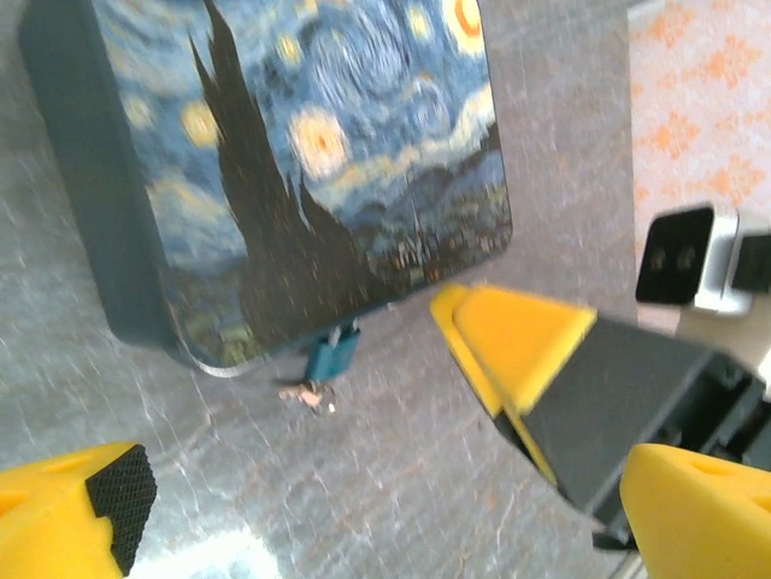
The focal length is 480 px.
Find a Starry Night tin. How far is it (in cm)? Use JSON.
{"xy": [280, 165], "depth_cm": 14.3}
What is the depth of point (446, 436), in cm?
31.9
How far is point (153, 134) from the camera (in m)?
0.117
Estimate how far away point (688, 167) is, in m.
0.601
